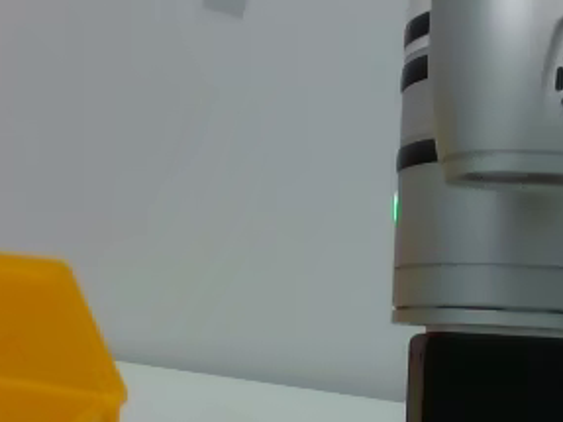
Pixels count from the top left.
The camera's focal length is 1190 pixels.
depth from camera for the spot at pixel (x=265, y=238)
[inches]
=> 33.3 inches
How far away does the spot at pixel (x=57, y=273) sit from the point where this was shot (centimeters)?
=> 54.9 centimeters
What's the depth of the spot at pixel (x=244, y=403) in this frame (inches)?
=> 30.7 inches
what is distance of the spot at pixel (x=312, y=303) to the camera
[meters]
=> 0.846 meters
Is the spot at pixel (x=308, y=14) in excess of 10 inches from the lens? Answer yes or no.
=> Yes
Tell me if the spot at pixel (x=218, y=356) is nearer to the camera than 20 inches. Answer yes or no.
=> No
